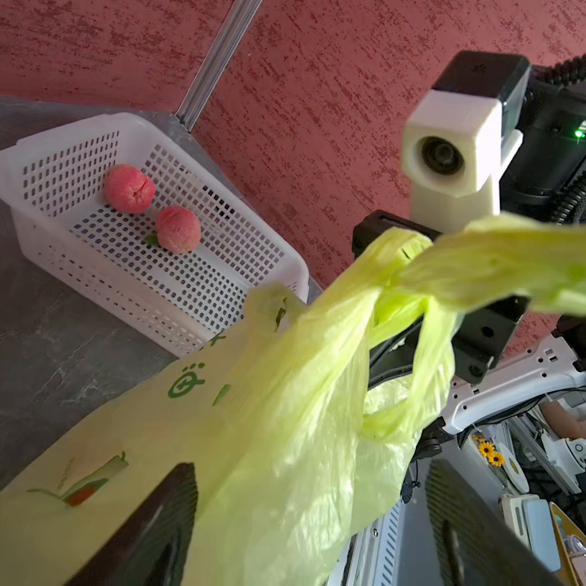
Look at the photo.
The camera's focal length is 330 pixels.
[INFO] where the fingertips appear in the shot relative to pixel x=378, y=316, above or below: Below.
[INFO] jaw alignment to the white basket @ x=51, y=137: 272 mm left / 67 mm up.
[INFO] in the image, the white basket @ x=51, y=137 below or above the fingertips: Above.
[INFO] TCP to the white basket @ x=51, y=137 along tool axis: 312 mm.
